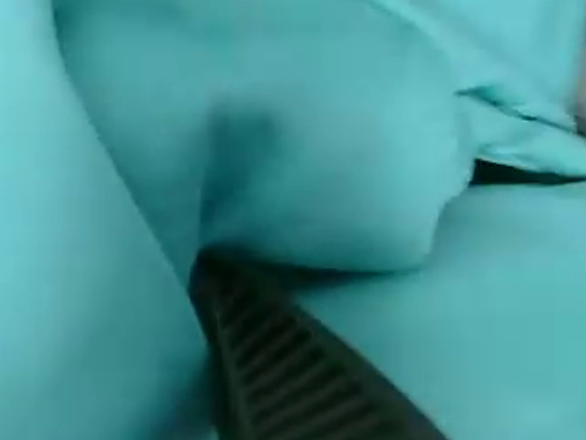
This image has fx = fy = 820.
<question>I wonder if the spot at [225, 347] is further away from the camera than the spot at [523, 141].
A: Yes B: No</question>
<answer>B</answer>
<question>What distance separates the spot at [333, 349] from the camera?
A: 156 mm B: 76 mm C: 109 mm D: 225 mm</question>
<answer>C</answer>
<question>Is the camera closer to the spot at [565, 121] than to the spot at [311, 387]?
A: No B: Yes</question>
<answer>A</answer>
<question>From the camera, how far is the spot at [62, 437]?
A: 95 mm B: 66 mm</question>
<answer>A</answer>
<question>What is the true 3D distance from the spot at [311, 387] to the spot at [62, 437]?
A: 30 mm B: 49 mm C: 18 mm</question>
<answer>A</answer>
